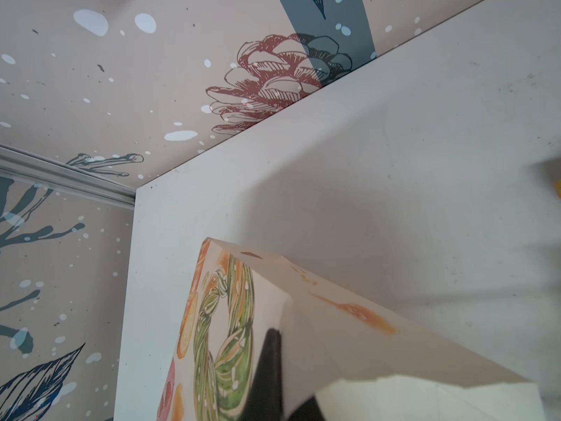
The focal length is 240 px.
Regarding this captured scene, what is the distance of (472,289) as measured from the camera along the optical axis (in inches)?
9.16

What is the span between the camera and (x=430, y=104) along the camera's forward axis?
0.290 m

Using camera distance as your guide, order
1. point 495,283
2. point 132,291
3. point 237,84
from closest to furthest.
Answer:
point 495,283 < point 237,84 < point 132,291

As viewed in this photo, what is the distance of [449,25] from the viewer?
0.982 feet

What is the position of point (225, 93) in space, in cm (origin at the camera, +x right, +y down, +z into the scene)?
(-9.2, -18.3, 39.2)

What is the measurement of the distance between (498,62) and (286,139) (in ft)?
0.884

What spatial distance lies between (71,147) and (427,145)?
0.617 meters

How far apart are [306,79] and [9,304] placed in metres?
0.633

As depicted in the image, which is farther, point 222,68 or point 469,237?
point 222,68

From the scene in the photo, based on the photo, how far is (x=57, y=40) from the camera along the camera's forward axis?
0.292 metres

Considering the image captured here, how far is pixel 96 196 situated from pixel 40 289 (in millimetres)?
210

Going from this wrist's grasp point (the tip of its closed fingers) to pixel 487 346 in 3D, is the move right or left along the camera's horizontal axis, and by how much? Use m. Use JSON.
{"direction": "right", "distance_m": 0.190}

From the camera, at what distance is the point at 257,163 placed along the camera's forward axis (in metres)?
0.410

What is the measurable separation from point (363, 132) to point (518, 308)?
0.235 m

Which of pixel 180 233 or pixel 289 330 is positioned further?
pixel 180 233

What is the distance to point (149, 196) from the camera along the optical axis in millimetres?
560

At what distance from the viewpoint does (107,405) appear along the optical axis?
0.505m

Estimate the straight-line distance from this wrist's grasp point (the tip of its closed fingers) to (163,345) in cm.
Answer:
42.7

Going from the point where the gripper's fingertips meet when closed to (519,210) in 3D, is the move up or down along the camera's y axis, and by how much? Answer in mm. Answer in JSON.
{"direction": "up", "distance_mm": 49}

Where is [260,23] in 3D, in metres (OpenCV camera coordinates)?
(-0.026, -0.228, 0.304)

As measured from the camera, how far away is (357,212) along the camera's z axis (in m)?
0.306

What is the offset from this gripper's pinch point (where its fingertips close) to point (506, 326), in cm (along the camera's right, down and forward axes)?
(20.4, 4.8, 12.1)

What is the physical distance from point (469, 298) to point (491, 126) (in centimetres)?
17.0

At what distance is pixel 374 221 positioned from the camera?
293 mm

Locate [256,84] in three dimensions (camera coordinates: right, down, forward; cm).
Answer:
(-4.0, -19.2, 38.3)

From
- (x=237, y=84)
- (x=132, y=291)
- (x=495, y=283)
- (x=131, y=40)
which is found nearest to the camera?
(x=495, y=283)

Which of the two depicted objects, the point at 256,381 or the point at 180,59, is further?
the point at 180,59
